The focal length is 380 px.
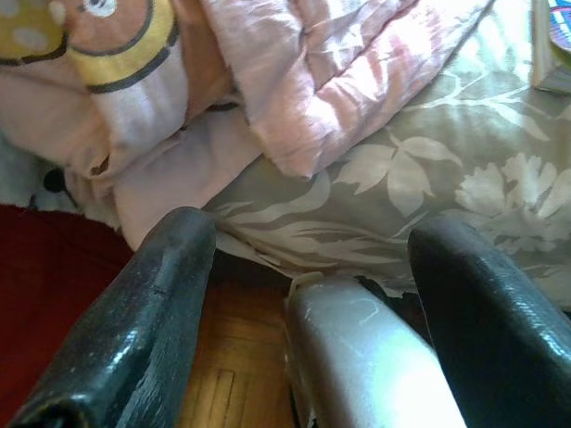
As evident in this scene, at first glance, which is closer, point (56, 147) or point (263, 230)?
point (56, 147)

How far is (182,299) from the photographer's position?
0.234 feet

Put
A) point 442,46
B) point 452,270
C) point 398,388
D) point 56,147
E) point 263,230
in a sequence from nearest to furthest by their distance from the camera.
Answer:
point 452,270 < point 398,388 < point 56,147 < point 442,46 < point 263,230

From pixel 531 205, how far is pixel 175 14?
26.1 centimetres

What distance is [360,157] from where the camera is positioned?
0.874 feet

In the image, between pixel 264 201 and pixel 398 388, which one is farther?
pixel 264 201

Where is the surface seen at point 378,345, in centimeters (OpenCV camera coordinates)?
(4.9, 6.9, 19.6)

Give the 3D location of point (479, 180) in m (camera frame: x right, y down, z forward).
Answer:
(0.137, -0.024, 0.265)

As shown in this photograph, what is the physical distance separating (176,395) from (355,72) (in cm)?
21.7

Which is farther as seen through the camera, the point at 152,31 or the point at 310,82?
the point at 310,82

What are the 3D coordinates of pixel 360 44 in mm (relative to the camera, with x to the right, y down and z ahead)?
(47, -109, 238)

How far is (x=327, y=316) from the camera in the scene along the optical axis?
23.5 cm

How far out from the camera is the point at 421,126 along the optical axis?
260 millimetres

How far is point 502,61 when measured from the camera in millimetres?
265

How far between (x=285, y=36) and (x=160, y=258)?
17.5 centimetres

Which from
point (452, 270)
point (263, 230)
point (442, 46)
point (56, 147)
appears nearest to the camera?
point (452, 270)

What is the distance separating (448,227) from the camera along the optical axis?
0.297ft

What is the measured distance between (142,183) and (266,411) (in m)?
0.464

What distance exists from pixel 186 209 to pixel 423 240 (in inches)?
2.40

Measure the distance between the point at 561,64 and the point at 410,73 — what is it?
0.097m

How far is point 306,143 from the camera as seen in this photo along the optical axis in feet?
0.746

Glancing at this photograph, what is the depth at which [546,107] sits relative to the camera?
259 mm

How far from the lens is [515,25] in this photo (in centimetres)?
27.6
